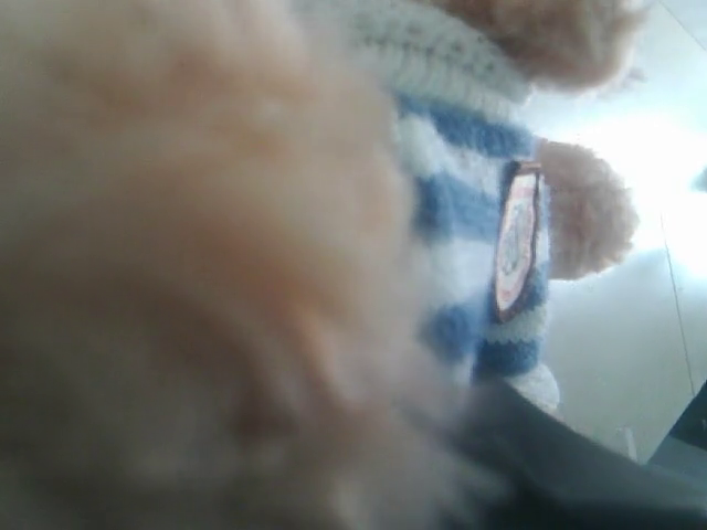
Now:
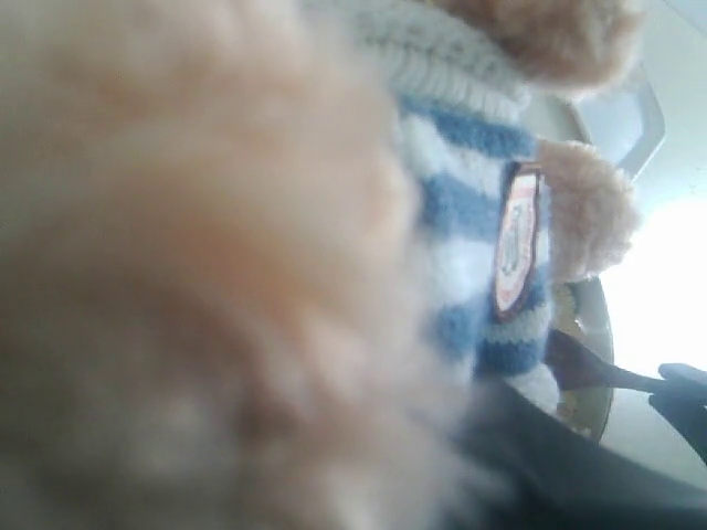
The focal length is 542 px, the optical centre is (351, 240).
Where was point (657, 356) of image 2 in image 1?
hidden
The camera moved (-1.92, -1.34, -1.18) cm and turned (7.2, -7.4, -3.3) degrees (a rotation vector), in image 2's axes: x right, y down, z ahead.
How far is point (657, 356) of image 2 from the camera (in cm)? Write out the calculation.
In image 1: hidden, so can't triangulate
Depth by eye ≈ 48.5 cm
